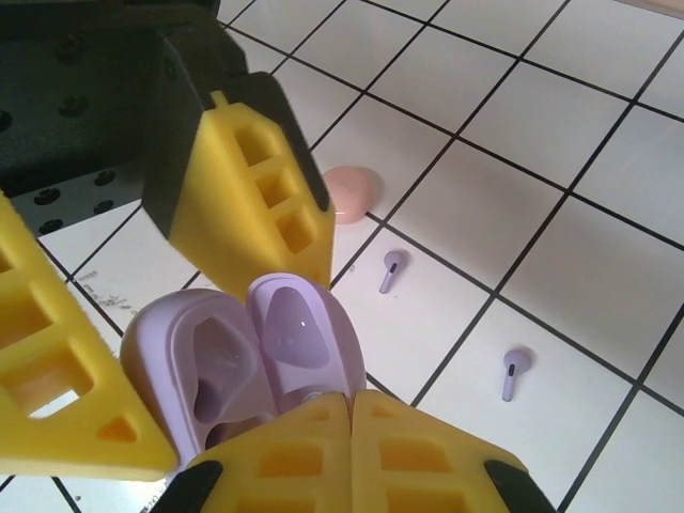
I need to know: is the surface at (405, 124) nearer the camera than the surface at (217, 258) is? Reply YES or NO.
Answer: NO
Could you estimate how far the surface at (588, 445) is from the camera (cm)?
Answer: around 25.1 centimetres
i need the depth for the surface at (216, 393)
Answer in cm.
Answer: around 8.1 centimetres
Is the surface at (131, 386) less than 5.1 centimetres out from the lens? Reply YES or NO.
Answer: NO
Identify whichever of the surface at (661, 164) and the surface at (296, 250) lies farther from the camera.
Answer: the surface at (661, 164)
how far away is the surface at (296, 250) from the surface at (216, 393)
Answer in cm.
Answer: around 4.1 centimetres
